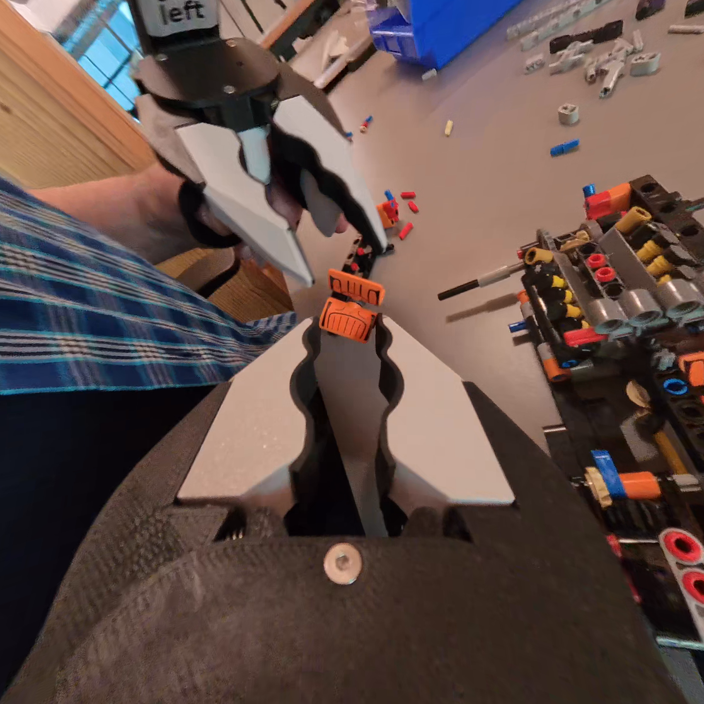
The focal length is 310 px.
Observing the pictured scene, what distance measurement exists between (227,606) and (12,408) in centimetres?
15.6

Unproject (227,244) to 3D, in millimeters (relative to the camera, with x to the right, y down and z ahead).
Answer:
(-81, -69, 198)

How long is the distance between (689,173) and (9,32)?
79.0 centimetres

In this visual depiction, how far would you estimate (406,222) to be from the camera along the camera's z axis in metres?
0.269

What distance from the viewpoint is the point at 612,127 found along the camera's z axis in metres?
0.200

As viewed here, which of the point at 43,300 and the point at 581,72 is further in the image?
the point at 581,72

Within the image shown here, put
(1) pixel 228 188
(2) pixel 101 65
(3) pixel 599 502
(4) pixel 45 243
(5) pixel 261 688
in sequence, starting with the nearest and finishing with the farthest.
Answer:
1. (5) pixel 261 688
2. (3) pixel 599 502
3. (1) pixel 228 188
4. (4) pixel 45 243
5. (2) pixel 101 65

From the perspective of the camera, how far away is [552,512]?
0.062 metres

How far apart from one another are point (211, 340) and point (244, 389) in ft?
0.474

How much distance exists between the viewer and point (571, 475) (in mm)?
116

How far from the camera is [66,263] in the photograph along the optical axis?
0.171 m

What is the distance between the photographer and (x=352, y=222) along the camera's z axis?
15.8 centimetres

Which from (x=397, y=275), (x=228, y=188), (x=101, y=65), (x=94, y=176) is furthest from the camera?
(x=101, y=65)

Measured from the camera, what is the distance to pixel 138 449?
0.514 feet

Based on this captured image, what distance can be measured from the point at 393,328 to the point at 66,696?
10.9 centimetres

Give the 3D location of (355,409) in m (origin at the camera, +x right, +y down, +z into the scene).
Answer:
(0.002, 0.036, 0.198)

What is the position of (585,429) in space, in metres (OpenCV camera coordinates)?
(0.088, 0.029, 0.121)

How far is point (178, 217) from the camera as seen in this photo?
231mm

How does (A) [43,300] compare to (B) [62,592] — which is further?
(A) [43,300]

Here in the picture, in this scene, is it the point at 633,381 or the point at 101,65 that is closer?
the point at 633,381

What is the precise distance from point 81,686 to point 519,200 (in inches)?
10.55

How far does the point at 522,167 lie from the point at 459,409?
0.226m

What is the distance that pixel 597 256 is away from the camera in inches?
4.93
